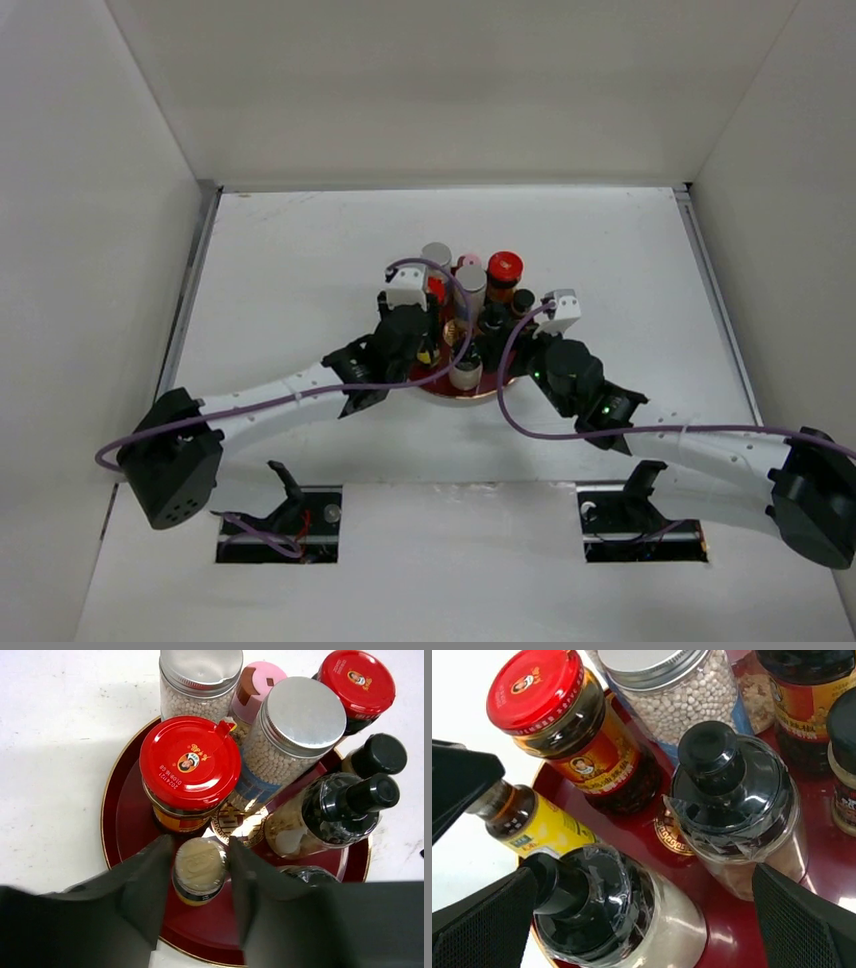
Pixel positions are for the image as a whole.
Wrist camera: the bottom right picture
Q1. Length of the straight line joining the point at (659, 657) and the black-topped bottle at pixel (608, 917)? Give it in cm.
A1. 11.9 centimeters

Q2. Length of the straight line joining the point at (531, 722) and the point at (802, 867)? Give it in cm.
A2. 18.3 centimeters

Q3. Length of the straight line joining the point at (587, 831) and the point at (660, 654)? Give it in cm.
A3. 15.0 centimeters

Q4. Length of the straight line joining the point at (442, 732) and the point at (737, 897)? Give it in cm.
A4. 42.6 centimeters

